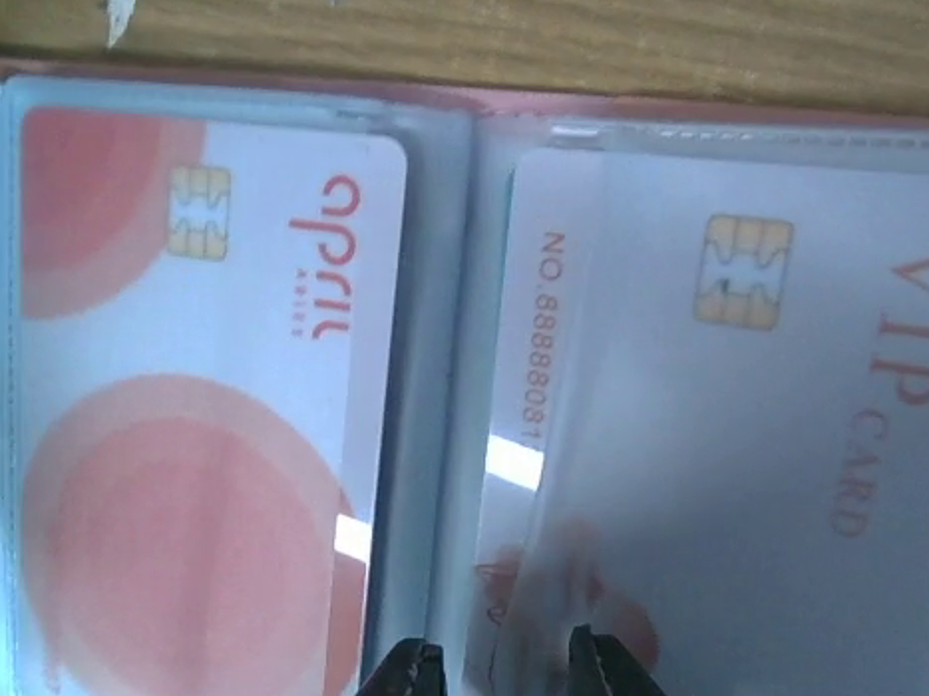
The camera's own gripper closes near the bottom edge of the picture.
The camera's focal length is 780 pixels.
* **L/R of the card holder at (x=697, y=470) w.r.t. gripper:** right
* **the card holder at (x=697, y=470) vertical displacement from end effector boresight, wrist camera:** up 3 centimeters
